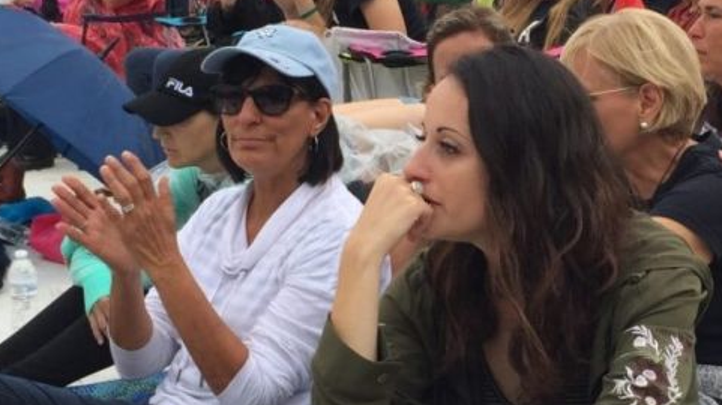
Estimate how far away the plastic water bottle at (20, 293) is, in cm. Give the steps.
Endpoints: (18, 247), (26, 321)
True size ≈ 31.8 cm
Size in the image = sqrt((26 - 18)^2 + (321 - 247)^2) = 74 px
Focal length ≈ 1380 px
Depth = focal length * true size / size in the image = 1380 * 31.8 / 74 = 593.0 cm
